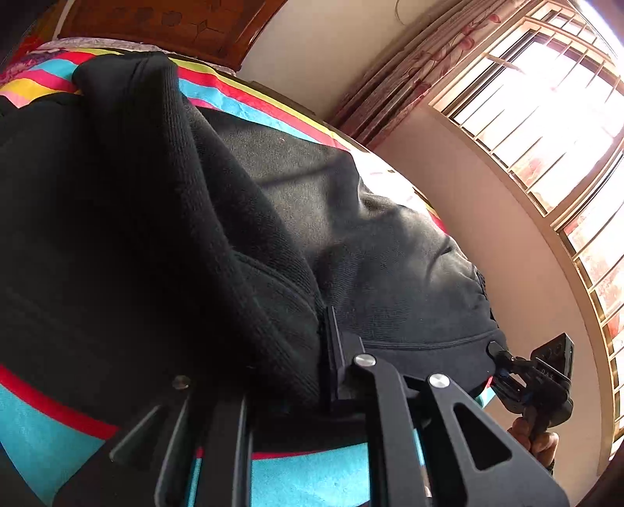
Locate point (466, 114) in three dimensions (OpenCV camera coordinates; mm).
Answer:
(744, -680, 820)

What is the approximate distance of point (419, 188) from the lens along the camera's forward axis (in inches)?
34.32

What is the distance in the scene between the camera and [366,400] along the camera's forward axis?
60mm

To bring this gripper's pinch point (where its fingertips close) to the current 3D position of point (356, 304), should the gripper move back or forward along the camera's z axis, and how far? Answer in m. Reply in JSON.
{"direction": "forward", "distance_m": 0.028}

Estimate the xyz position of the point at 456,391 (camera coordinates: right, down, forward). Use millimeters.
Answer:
(45, 42, 56)

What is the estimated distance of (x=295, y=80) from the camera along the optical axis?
3.833ft

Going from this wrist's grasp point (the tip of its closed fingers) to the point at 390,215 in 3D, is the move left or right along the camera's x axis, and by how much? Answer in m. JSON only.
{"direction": "right", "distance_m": 0.090}

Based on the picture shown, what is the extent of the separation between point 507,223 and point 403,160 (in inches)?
22.19

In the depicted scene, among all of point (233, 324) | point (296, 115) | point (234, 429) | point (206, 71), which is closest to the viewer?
point (234, 429)

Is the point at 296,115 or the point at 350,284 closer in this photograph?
the point at 350,284

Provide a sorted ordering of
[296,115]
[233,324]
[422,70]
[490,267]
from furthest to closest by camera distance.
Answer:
[422,70] > [490,267] > [296,115] > [233,324]

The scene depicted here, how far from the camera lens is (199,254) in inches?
2.62

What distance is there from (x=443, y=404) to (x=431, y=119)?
116.0 cm

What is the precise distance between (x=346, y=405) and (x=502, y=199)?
81.7 centimetres

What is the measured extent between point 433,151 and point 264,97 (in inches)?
31.11

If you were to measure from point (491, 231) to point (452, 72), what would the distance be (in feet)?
2.576

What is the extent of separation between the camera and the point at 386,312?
167mm

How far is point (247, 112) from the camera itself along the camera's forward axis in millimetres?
261

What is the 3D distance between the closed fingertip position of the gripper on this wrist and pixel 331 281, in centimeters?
3.2

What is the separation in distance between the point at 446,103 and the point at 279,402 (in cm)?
132.1

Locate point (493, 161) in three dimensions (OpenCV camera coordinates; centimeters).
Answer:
(62.9, -32.8, 60.3)

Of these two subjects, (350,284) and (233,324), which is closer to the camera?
(233,324)

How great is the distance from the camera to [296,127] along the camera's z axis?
32.4 cm

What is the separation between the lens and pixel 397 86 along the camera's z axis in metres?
0.879

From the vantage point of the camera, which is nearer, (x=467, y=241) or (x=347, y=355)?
(x=347, y=355)

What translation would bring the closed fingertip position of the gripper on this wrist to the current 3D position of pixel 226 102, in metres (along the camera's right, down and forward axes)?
(-0.108, -0.230, 0.114)

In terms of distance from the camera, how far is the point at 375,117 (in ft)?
3.286
